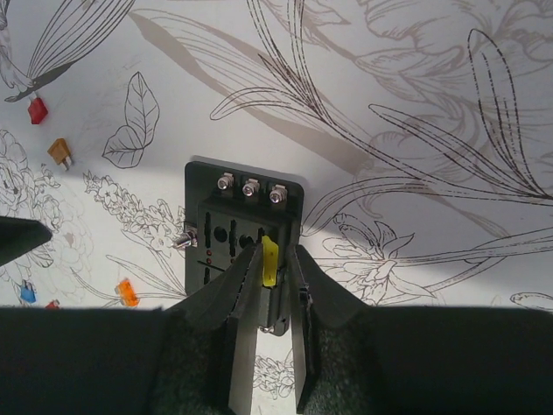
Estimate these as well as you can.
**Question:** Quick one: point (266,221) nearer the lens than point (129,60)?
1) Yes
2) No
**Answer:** 1)

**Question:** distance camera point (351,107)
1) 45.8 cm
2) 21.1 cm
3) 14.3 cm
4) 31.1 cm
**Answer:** 3)

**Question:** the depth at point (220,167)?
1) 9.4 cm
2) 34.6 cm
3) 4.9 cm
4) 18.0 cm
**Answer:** 4)

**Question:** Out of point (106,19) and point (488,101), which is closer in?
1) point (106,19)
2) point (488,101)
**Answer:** 2)

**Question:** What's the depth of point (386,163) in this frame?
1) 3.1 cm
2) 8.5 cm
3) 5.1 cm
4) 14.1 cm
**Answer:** 4)

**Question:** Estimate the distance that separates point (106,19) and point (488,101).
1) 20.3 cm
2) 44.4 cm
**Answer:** 1)

